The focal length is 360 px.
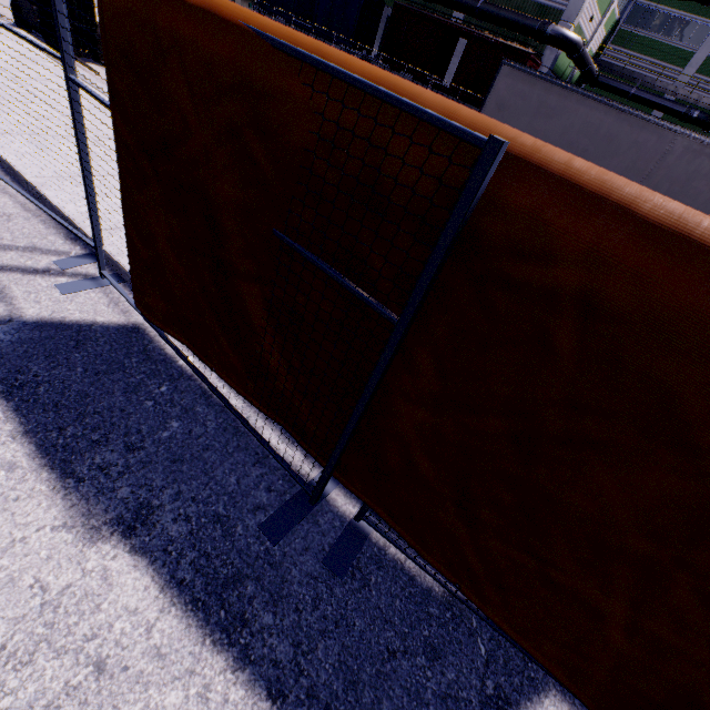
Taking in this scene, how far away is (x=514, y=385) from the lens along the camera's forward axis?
4.37ft

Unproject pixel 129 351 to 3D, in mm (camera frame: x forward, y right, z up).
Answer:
(2877, -1830, 31)

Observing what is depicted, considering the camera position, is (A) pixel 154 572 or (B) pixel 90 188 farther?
(B) pixel 90 188

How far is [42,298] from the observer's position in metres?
2.98

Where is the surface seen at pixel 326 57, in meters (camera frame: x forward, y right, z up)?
(1.25, -0.10, 1.05)

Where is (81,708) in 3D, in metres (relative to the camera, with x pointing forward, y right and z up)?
(1.50, -1.15, -1.49)

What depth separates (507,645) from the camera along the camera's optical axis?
2180mm

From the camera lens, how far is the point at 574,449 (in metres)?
1.30

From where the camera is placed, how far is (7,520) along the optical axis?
73.5 inches

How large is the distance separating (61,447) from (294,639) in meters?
1.80

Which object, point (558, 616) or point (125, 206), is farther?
point (125, 206)

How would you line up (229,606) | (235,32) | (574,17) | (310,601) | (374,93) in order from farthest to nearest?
1. (574,17)
2. (310,601)
3. (229,606)
4. (235,32)
5. (374,93)

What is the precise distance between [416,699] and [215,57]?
317cm

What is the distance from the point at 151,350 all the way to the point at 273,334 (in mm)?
1558

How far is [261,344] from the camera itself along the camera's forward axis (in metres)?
2.11

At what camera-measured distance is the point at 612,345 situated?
110cm

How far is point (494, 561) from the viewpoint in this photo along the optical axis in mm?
1754

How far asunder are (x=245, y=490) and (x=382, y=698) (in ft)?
4.37

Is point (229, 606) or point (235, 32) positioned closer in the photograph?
point (235, 32)

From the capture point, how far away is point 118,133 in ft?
6.54

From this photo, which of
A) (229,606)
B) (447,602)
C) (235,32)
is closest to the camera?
(235,32)

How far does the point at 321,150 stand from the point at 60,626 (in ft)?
7.91

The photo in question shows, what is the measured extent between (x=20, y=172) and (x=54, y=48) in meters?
7.60
